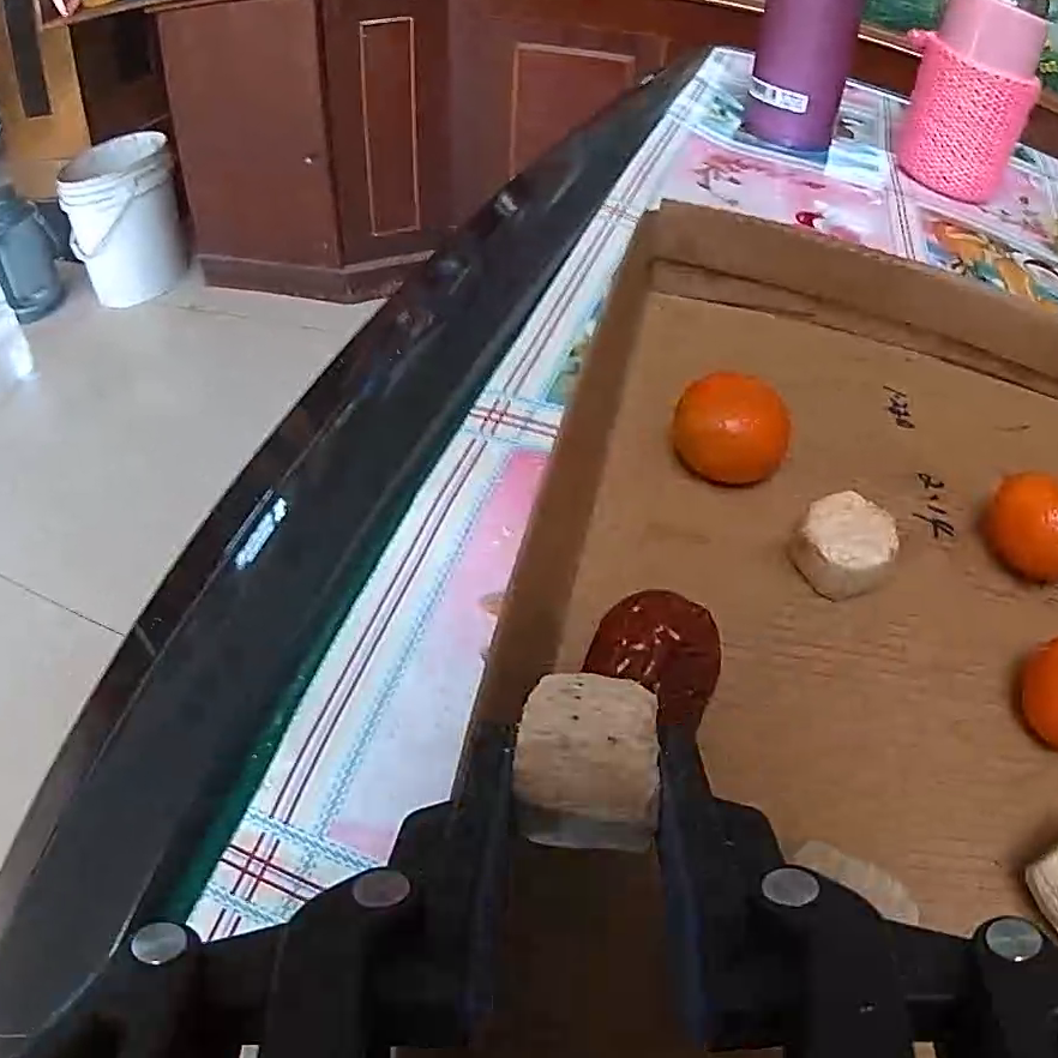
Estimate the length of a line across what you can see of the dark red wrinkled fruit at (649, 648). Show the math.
Real size ≈ 2.8 cm
Endpoints: (598, 623), (717, 682)
Size in pixels = √((717 - 598)² + (682 - 623)²) = 133 px
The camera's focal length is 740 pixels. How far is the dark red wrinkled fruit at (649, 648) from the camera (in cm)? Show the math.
Distance = focal length × real size / size in pixels = 740 × 2.8 / 133 = 15.6 cm
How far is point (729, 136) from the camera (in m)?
0.409
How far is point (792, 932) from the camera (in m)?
0.069
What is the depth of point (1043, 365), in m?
0.257
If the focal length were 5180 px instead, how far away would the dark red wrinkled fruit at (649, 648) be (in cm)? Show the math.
Distance = focal length × real size / size in pixels = 5180 × 2.8 / 133 = 109.1 cm
